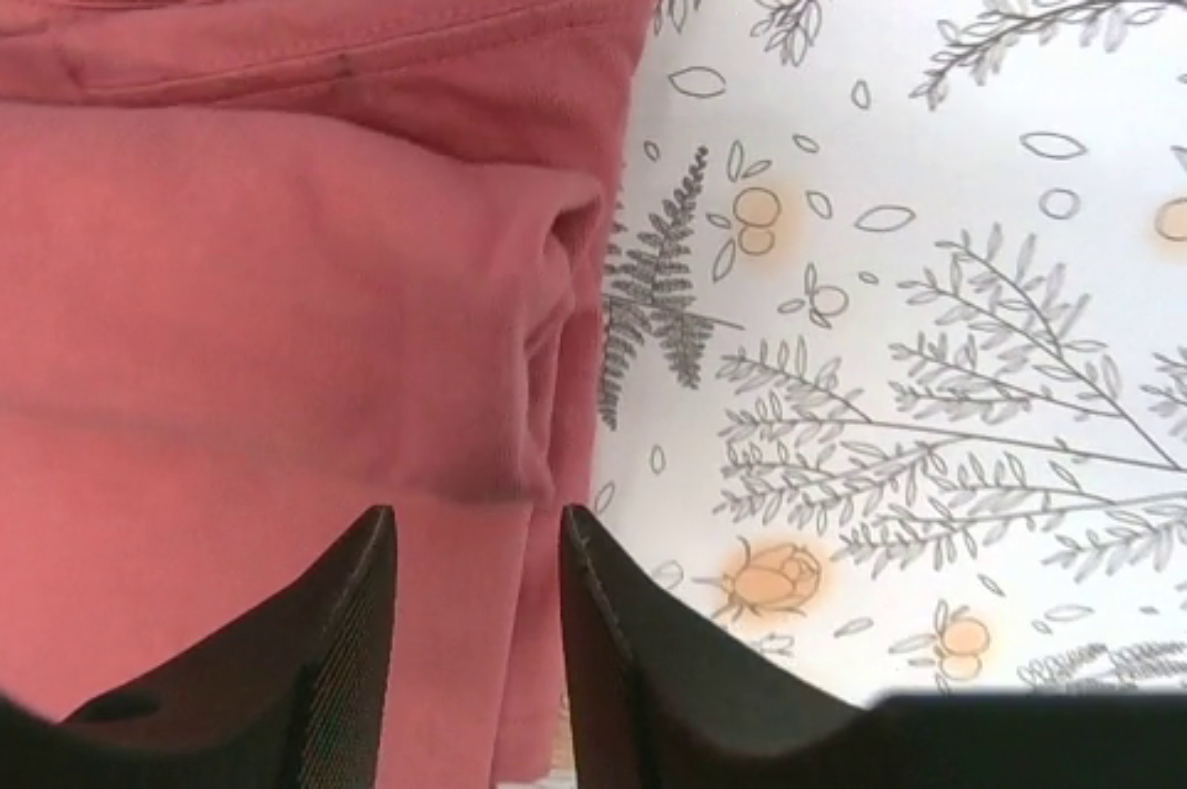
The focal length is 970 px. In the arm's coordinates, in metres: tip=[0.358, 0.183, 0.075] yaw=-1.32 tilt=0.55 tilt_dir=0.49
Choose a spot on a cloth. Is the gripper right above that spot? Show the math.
Cloth: pixel (146, 242)
Where the gripper would land: (501, 454)
Gap right in the image ≈ -0.060 m
Gap up in the image ≈ 0.039 m
Image right, in the arm's axes = (cos(yaw), sin(yaw)) = (cos(-1.32), sin(-1.32)) = (0.248, -0.969)
Image up, in the arm's axes = (-sin(yaw), cos(yaw)) = (0.969, 0.248)
Move = gap right × image right + gap up × image up = -0.060 × (0.248, -0.969) + 0.039 × (0.969, 0.248) = (0.023, 0.068) m
Target = tip + move = (0.358, 0.183) + (0.023, 0.068) = (0.381, 0.251) m
Distance to move = √(0.023² + 0.068²) = 0.072 m
Lined up (within 0.02 m)? 0.072 ≥ 0.02, so no
